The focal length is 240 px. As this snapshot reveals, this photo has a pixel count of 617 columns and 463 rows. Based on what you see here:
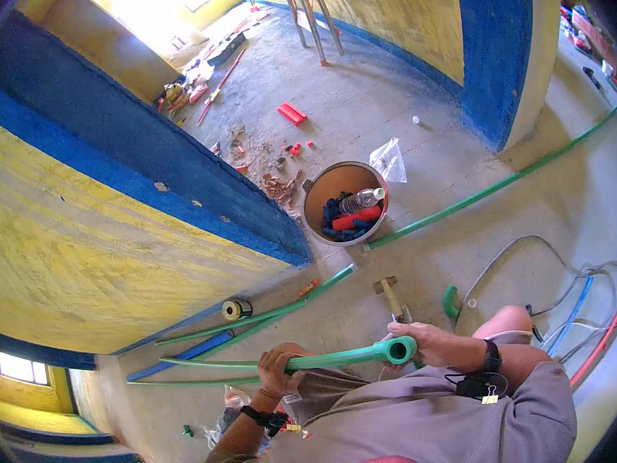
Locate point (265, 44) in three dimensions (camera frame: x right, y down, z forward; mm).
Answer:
(-395, -1785, 1723)

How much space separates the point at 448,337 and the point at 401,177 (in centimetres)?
67.8

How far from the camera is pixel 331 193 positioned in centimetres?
89.6

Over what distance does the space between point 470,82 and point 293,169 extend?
0.872m

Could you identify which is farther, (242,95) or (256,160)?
(242,95)

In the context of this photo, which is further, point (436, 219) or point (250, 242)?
point (436, 219)

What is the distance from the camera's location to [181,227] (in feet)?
1.474

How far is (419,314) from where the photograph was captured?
0.695 meters

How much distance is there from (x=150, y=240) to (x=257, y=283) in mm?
476

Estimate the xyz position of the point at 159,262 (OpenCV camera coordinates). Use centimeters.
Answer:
(-37.9, 7.9, 51.6)

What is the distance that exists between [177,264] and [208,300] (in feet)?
1.136

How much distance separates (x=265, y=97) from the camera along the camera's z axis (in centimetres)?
138.8

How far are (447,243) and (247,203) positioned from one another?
2.181ft

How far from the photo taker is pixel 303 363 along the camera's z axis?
41.2 cm

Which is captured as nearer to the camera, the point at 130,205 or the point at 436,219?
the point at 130,205

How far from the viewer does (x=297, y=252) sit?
79.3 centimetres

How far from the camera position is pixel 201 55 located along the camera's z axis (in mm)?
2556

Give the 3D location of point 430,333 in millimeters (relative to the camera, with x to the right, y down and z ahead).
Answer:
(177, 148, 288)

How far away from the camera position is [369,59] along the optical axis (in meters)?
1.135

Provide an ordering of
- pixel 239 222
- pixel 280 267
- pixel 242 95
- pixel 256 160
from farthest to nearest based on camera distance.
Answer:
pixel 242 95
pixel 256 160
pixel 280 267
pixel 239 222

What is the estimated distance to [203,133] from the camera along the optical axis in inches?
60.39

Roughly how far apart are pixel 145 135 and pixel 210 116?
5.080ft

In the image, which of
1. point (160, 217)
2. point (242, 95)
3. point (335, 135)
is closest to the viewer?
point (160, 217)
